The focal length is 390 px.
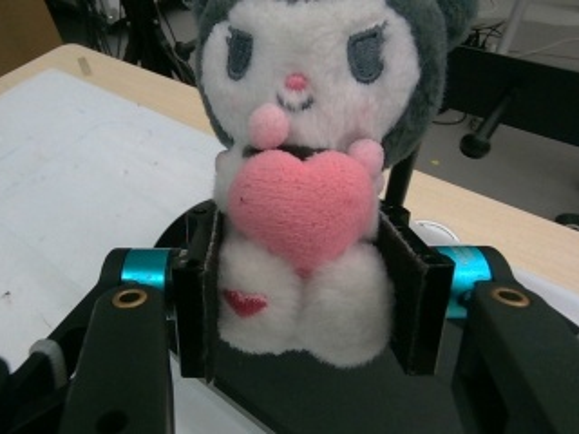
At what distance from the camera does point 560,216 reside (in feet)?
3.89

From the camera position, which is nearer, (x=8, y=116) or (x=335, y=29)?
(x=335, y=29)

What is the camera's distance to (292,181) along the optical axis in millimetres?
78

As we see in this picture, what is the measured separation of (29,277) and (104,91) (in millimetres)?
283

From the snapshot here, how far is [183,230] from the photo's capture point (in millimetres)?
320

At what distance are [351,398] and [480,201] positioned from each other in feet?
0.77

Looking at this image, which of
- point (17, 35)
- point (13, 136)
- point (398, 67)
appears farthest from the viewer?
point (17, 35)

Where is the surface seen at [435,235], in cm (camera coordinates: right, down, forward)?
(12.5, 1.6, 35.3)

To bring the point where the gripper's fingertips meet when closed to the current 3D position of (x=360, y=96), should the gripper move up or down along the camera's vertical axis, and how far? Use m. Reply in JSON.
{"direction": "up", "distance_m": 0.032}

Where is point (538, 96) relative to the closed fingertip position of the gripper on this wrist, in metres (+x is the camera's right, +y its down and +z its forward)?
(0.090, -0.049, 0.035)

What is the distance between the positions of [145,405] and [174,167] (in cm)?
37.3

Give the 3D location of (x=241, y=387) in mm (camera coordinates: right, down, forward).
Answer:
(-32, 113, 257)

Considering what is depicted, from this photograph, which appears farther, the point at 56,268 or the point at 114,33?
the point at 114,33

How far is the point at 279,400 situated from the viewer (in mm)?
253

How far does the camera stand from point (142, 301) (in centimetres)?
6.5

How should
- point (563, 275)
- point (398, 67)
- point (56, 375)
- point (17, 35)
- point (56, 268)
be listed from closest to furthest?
point (56, 375) < point (398, 67) < point (56, 268) < point (563, 275) < point (17, 35)

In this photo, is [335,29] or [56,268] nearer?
[335,29]

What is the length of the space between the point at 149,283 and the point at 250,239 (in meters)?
0.02

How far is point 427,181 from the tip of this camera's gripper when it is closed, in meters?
0.33

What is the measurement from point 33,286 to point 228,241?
30.0 cm

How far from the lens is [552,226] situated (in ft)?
1.22

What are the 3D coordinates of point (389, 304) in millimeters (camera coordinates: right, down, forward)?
(21, 19, 86)

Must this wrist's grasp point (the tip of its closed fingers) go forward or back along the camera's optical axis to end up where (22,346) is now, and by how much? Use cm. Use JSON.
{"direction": "forward", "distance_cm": 16.0}

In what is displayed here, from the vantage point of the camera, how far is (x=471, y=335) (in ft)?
0.24

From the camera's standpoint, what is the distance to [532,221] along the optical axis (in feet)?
1.24

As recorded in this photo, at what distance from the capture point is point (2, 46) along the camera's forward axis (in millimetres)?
1537

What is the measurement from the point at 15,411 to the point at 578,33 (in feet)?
7.95
